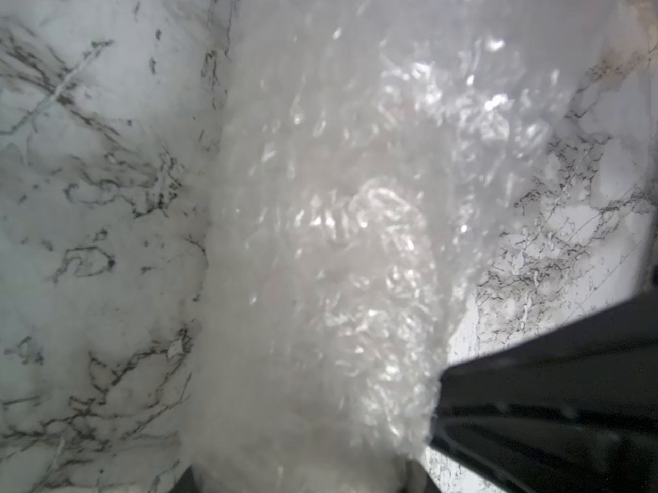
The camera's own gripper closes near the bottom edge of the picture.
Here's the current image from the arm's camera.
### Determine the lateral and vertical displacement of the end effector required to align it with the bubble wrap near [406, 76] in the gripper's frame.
0.021 m right, 0.091 m up

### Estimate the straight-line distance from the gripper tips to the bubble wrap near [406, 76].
0.094 m

